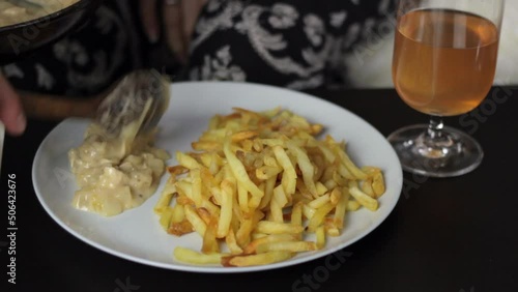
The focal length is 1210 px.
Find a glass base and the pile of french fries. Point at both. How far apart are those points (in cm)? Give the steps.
Glass base: pixel (439, 157), depth: about 95.2 cm
Pile of french fries: pixel (262, 188), depth: about 84.8 cm
Difference in the image plane: about 14.2 cm
Depth difference = 95.2 - 84.8 = 10.4 cm
Total distance = sqrt(difference in the image plane^2 + depth difference^2) = sqrt(14.2^2 + 10.4^2) = 17.6 cm
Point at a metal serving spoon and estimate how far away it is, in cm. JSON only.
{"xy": [112, 105], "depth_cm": 91.0}
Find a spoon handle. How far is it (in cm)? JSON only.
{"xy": [57, 107], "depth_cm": 94.1}
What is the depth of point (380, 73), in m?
1.18
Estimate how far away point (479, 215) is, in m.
0.89
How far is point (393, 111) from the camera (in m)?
1.02
